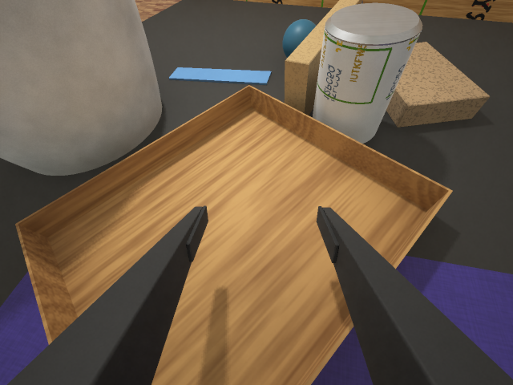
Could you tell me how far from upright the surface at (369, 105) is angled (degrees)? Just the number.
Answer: 0
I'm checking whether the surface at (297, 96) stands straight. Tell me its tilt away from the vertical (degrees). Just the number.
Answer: 0
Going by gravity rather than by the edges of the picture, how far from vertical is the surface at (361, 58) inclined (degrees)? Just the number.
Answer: 0
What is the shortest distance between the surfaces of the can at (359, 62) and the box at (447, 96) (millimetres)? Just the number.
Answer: 23
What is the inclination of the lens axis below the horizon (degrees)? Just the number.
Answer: 55
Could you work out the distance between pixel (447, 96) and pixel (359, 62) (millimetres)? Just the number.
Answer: 140
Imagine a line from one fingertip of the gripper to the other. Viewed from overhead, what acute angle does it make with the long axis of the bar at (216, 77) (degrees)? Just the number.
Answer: 14
